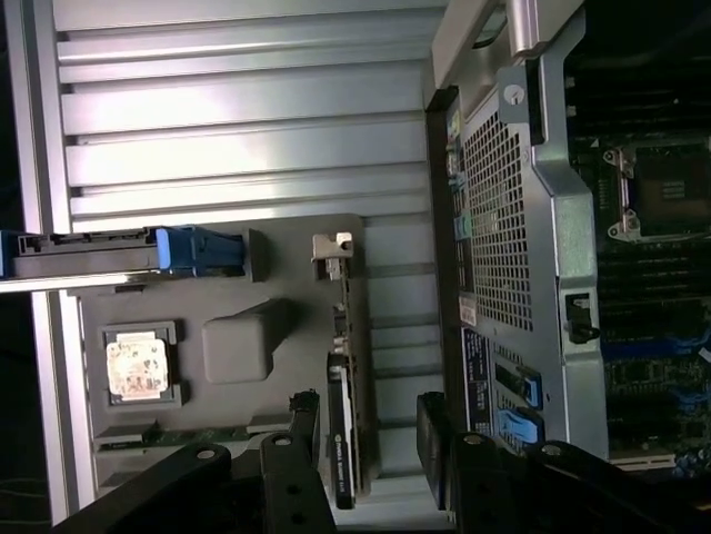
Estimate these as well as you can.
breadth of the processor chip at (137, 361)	1.7 inches
